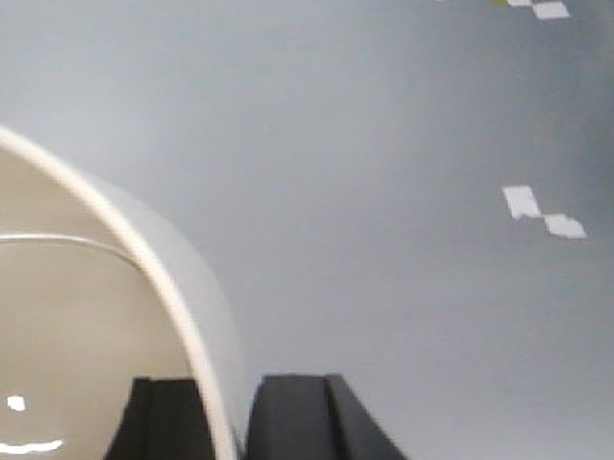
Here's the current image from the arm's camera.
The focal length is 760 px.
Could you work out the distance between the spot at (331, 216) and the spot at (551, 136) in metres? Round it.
0.5 metres
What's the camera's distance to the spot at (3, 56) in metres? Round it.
1.1 metres
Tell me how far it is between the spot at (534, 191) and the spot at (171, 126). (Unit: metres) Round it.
0.7 metres
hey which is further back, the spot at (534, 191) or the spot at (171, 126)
the spot at (534, 191)
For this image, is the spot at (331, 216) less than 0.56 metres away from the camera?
nope
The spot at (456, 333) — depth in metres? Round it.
1.3 metres
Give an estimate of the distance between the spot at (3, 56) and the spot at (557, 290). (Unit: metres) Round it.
1.0 metres
